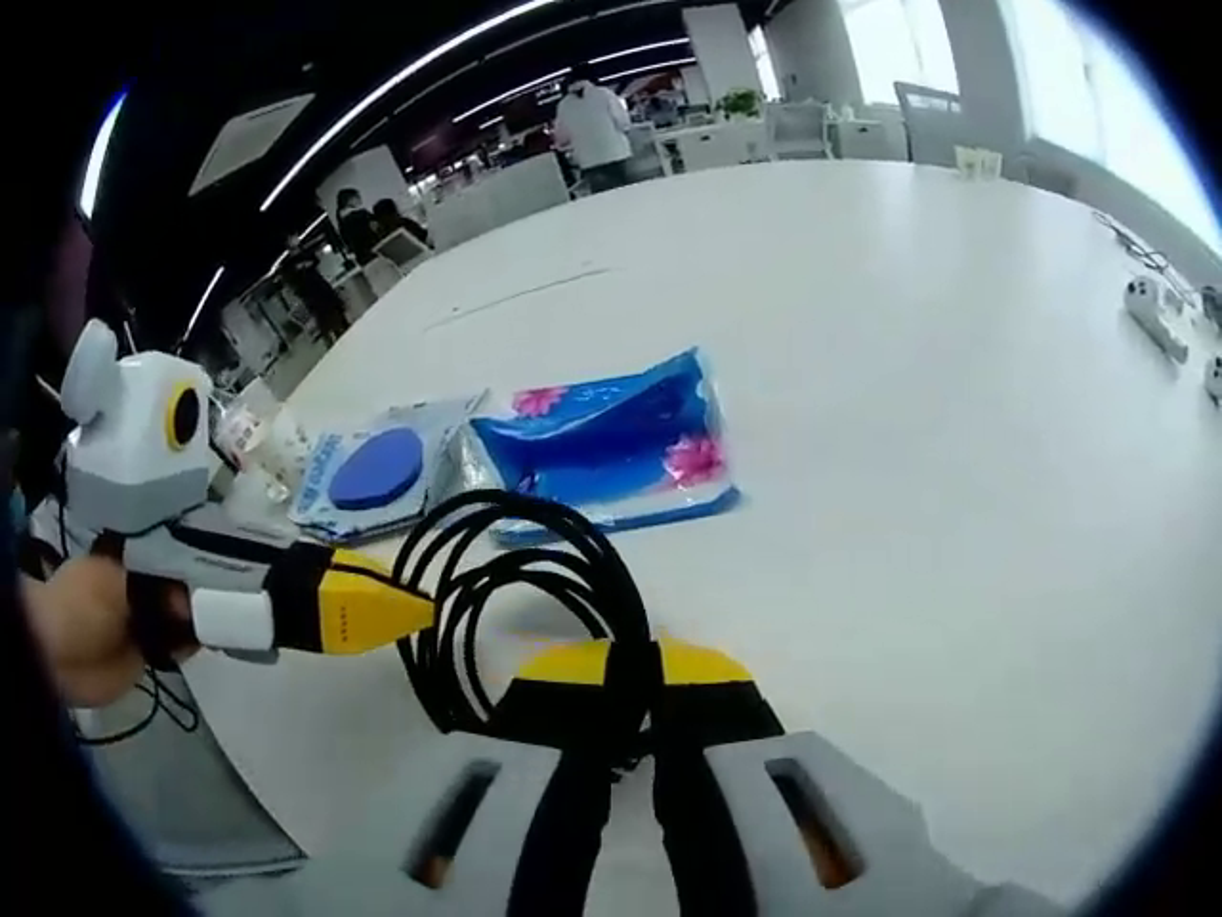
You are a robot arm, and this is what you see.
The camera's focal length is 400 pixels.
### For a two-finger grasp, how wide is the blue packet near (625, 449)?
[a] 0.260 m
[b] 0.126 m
[b] 0.126 m

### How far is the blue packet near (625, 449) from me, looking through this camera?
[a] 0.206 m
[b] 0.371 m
[a] 0.206 m

